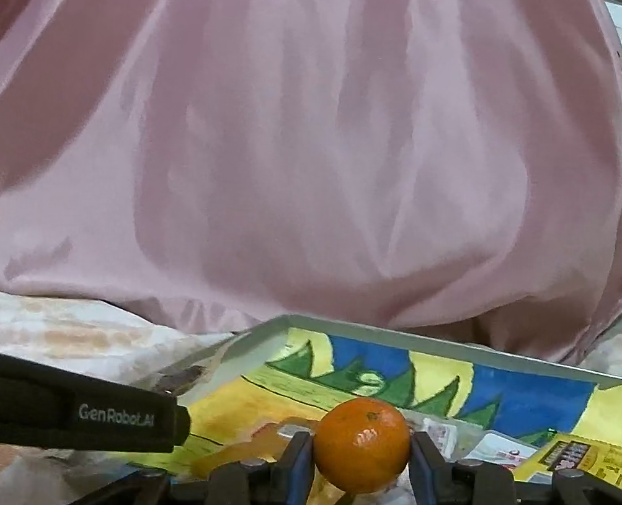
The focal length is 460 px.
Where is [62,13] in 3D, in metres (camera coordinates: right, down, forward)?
(-0.342, -0.339, 0.507)

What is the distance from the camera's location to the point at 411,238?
1.653 feet

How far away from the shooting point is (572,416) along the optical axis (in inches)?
10.81

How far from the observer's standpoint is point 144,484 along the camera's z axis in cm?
7.9

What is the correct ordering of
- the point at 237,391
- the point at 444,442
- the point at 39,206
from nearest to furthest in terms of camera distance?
the point at 444,442
the point at 237,391
the point at 39,206

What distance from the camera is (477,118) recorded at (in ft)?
1.551

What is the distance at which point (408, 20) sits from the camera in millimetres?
497

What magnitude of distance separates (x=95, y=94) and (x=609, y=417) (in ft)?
2.387

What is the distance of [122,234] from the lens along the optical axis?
59.9cm

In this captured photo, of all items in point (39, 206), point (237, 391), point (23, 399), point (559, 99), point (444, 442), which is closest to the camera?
point (23, 399)

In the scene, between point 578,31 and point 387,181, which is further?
point 387,181

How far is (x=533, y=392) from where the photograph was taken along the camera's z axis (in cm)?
30.2

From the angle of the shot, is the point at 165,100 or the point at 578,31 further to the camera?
the point at 165,100

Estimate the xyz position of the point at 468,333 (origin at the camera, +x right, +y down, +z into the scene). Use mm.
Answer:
(185, 93, 517)

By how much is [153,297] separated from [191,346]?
0.187m

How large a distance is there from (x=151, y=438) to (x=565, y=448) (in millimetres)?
192

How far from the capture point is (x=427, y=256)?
0.500 metres

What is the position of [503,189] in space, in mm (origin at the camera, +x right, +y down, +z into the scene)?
(200, -72, 460)

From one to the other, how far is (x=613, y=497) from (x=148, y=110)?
655 mm

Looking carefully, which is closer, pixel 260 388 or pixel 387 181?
pixel 260 388

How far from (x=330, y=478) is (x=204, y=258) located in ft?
1.570

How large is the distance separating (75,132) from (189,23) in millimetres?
224

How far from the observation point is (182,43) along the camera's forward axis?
0.575 m
